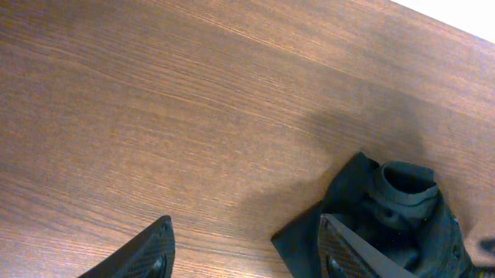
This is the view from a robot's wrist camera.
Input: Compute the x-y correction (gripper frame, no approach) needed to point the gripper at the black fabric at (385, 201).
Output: 15.6 centimeters right, then 11.5 centimeters down.
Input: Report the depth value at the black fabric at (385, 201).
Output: 28.3 centimeters.
